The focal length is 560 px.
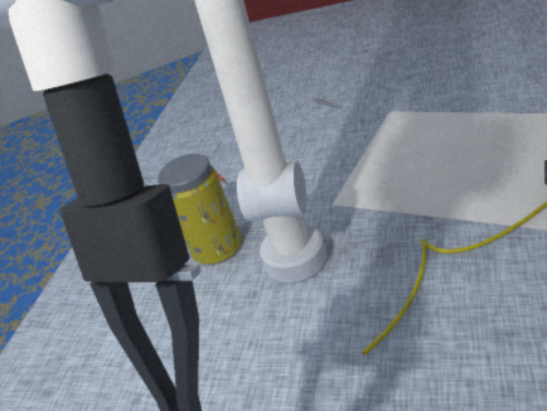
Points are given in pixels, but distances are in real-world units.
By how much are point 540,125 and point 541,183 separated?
0.142 m

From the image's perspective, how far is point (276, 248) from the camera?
0.737 m

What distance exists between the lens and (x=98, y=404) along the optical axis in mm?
672

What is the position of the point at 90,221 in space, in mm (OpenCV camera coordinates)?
(-113, 10, 343)

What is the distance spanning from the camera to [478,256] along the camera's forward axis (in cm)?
69.8

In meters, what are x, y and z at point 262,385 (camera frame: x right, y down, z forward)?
(-0.013, 0.200, 0.633)

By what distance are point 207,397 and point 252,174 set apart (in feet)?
0.854

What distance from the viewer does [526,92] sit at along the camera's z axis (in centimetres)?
94.6

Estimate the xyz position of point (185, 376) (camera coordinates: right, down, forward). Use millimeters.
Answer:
(-59, 114, 379)

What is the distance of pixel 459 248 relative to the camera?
0.707 metres

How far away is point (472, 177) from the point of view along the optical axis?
2.673 feet

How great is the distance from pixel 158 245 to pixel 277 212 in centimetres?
35.6

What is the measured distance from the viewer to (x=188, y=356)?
1.218 ft

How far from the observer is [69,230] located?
1.158 feet

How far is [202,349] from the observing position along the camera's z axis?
2.283ft
